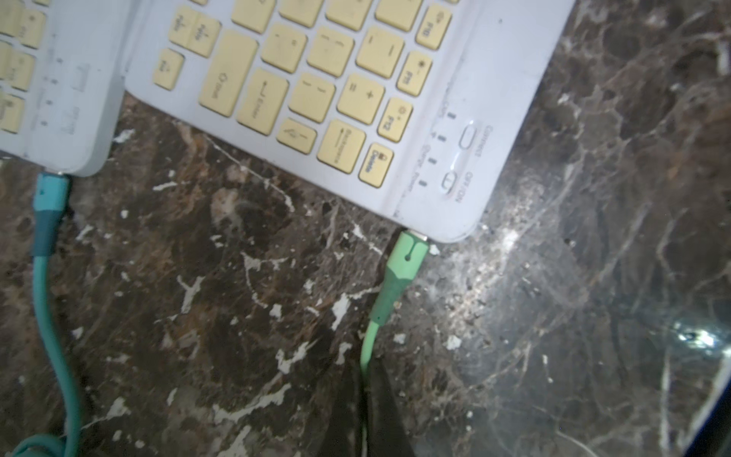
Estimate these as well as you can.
1. Along the viewing direction, how far away is the point at (534, 258)? In millimeters, please. Roughly is fine. Digits only.
93
2. Along the viewing direction, how far away is the point at (93, 195)? In millimeters, please. Roughly is fine. Digits only.
107
3. Along the viewing direction, how far away is the point at (320, 205)? In millimeters, please. Roughly is fine. Digits only.
99
4. Along the viewing direction, how far away is the point at (323, 97)? In millimeters, please. Roughly is fine. Digits only.
95
